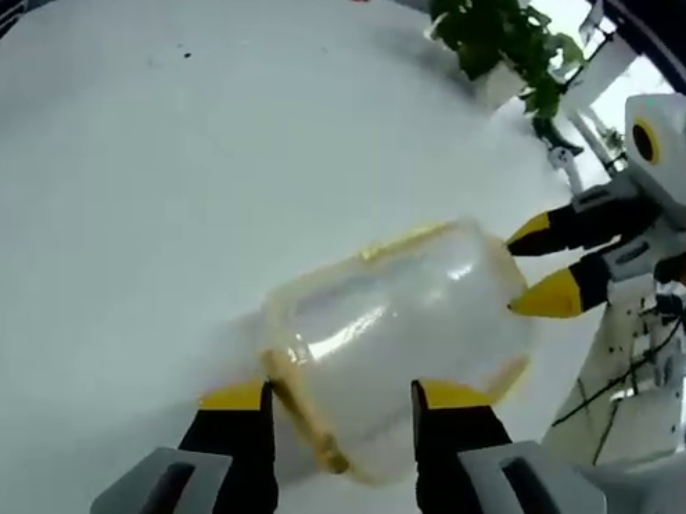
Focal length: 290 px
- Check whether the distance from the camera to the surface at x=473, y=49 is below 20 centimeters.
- No
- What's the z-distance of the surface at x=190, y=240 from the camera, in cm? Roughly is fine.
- I'd say 19 centimeters.
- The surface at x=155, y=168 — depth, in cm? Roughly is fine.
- Around 20 centimeters.
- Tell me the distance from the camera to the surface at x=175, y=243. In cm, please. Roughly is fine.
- Roughly 18 centimeters from the viewpoint.
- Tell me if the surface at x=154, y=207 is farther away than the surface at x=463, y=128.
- No
